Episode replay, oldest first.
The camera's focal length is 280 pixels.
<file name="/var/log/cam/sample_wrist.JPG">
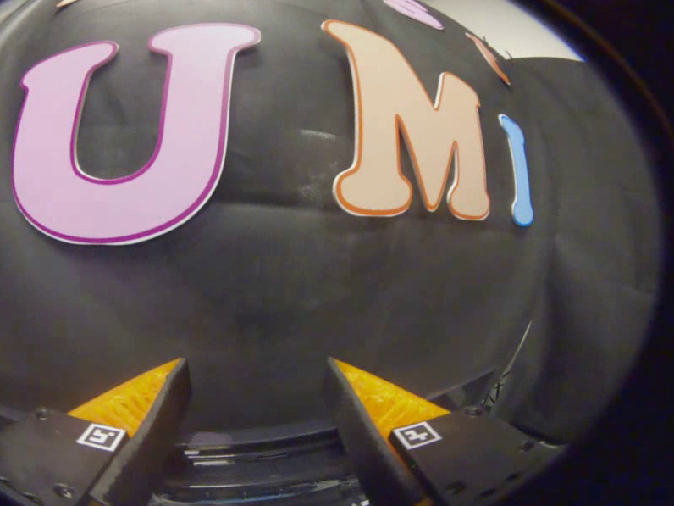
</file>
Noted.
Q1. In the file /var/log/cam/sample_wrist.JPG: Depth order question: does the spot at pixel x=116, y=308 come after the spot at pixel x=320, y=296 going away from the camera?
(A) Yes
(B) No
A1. B

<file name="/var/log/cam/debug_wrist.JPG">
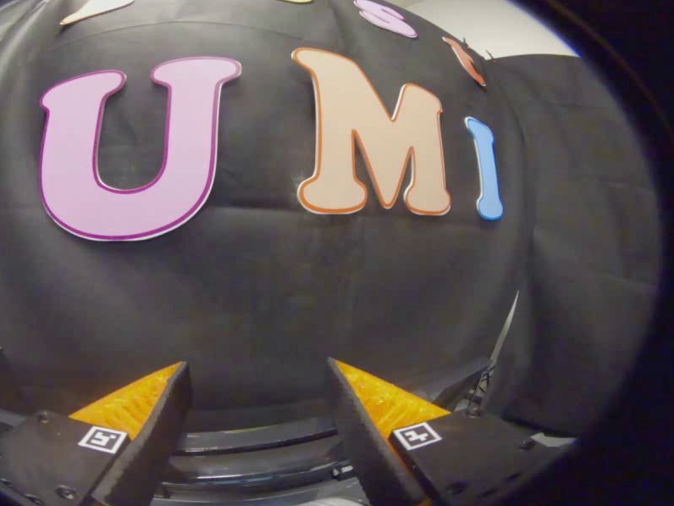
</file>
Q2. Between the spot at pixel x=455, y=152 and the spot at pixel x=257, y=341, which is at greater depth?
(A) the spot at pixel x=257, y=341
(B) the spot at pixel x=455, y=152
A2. B

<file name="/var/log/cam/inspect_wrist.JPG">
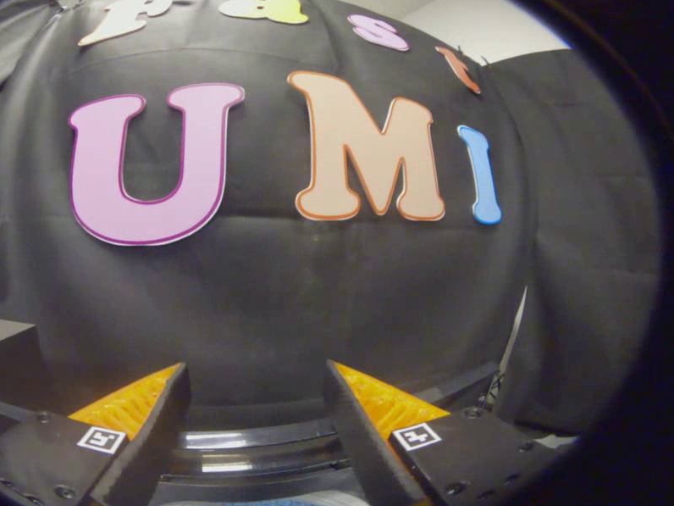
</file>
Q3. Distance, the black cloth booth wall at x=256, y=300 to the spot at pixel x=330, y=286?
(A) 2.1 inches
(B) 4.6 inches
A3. B

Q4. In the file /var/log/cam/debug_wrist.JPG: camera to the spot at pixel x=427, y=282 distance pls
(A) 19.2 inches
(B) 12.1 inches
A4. A

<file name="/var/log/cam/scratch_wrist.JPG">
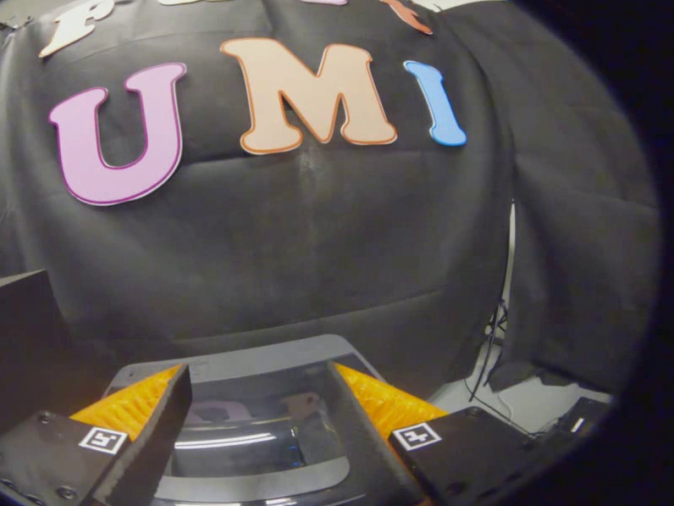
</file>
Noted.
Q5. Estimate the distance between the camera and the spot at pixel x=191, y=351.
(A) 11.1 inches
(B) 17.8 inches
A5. B

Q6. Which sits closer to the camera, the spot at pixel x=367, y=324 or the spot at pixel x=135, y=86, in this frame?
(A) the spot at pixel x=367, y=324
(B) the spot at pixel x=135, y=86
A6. B

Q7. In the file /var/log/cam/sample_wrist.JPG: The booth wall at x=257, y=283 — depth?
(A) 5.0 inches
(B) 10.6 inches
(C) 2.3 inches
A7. B

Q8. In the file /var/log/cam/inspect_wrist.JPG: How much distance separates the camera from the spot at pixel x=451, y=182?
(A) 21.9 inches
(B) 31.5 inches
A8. A

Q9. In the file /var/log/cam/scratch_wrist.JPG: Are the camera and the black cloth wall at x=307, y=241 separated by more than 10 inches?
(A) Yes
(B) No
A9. A

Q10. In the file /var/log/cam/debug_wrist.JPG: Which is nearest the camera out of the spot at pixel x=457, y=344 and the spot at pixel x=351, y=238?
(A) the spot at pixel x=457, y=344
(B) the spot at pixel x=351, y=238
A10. B

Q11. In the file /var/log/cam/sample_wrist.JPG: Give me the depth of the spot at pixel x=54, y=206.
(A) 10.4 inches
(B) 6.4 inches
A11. B

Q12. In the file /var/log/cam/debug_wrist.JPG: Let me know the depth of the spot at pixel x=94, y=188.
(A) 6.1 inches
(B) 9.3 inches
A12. B

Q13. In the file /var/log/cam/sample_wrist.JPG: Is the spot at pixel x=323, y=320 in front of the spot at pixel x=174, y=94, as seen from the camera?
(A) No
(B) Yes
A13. A

